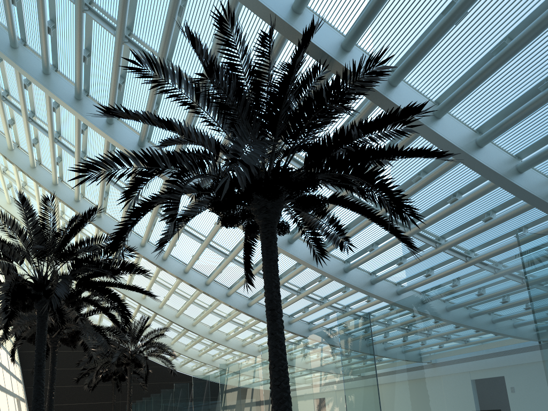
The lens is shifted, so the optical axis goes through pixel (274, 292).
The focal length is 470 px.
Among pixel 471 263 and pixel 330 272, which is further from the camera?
pixel 330 272

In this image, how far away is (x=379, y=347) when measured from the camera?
6.14m

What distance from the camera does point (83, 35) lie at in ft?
33.1

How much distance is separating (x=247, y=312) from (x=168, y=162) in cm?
1271

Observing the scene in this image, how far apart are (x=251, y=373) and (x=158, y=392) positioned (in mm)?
26199

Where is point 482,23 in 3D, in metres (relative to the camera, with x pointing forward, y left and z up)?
(25.62, -11.47, 14.74)

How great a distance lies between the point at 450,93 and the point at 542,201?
2.64 m

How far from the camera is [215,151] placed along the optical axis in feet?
21.6

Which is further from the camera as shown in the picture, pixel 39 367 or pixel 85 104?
pixel 85 104

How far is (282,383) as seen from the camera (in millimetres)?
6145

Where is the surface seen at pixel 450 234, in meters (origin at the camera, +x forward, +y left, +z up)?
(11.39, -4.30, 1.42)

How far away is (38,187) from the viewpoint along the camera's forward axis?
18.6 meters

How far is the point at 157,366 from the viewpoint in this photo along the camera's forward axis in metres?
35.3

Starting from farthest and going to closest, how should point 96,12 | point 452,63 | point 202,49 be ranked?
point 452,63
point 96,12
point 202,49

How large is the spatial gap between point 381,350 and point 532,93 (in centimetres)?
495

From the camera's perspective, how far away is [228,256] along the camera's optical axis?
15969 mm

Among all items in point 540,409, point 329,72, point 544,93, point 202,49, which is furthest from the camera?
point 329,72

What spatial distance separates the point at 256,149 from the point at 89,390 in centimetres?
3103

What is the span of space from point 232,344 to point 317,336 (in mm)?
17321

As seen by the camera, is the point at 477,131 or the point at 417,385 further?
the point at 477,131

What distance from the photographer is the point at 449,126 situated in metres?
8.02

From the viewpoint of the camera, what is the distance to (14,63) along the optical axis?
1169 cm

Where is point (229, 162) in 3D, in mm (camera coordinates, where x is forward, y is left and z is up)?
(4744, 449, 1321)
